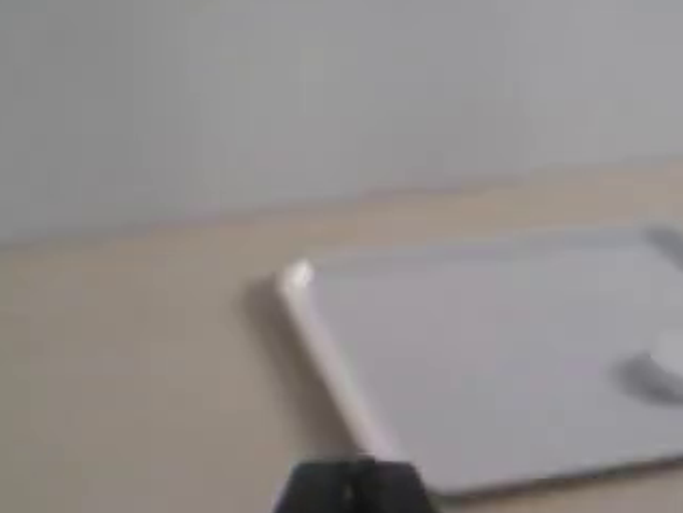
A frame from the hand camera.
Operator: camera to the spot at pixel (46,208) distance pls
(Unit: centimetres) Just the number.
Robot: 58.2
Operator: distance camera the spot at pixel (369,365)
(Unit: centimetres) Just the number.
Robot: 51.5
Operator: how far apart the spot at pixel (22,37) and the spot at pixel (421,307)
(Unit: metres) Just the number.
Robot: 0.244
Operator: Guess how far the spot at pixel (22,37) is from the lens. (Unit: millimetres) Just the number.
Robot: 531
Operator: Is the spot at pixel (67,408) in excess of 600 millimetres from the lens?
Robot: No.
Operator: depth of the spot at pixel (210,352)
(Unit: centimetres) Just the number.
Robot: 52.1
